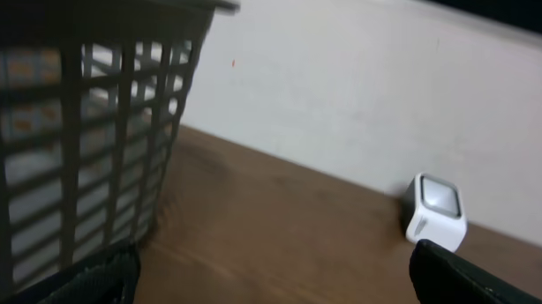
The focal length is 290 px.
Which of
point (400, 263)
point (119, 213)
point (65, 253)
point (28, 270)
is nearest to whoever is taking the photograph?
point (28, 270)

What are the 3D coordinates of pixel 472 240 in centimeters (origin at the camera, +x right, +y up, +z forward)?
(40.1, -17.6, 55.9)

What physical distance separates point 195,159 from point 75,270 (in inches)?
18.63

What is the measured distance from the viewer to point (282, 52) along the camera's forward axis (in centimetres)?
56.6

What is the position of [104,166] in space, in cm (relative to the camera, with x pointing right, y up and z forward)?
(-11.0, -0.9, 18.9)

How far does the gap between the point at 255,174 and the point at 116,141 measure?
370 millimetres

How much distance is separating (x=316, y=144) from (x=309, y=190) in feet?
0.389

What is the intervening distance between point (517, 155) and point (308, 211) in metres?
0.460

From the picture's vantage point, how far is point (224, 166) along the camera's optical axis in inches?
21.26

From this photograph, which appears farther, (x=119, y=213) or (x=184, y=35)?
(x=119, y=213)

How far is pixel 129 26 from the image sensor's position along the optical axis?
140 mm

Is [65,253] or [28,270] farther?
[65,253]

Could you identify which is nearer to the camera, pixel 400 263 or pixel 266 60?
pixel 400 263

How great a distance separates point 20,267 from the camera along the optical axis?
16.0 cm

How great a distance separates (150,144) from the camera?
232 millimetres

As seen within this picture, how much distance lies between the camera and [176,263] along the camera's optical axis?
323mm

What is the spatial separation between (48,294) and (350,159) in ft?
1.987

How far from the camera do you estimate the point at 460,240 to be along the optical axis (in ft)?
1.493

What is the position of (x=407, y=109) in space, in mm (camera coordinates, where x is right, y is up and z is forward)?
(274, 85, 572)

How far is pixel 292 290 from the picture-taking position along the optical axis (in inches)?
13.32

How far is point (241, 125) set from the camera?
63.4cm

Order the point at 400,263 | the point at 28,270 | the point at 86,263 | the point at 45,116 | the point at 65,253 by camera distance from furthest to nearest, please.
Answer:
the point at 400,263 → the point at 65,253 → the point at 28,270 → the point at 45,116 → the point at 86,263
